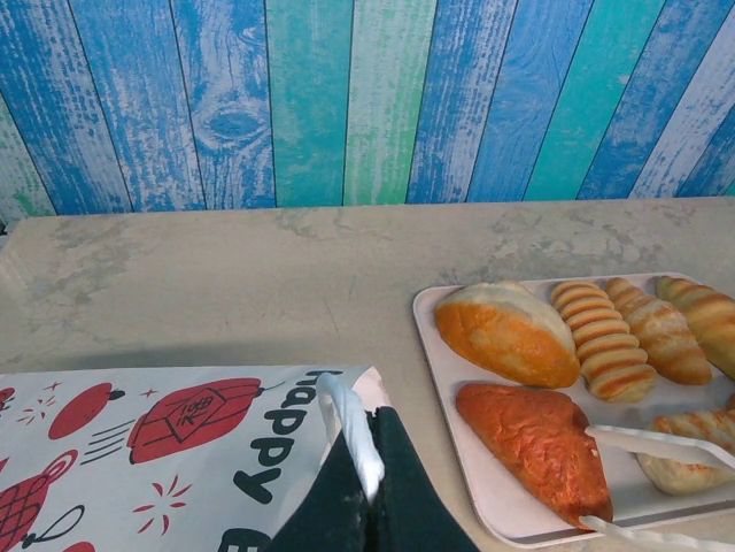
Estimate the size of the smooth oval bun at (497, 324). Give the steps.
True size ≈ 14.5 cm
Opposite edges: (445, 298), (579, 365)
Size in the image = √((579 − 445)² + (365 − 298)²) = 150 px
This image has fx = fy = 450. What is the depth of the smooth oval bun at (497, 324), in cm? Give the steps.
Depth = focal length × true size / size in the image = 450 × 14.5 / 150 = 43.5 cm
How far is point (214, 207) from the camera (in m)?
0.62
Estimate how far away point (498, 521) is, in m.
0.35
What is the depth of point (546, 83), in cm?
58.2
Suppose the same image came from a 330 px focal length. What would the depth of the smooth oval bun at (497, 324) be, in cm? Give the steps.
Depth = focal length × true size / size in the image = 330 × 14.5 / 150 = 31.9 cm
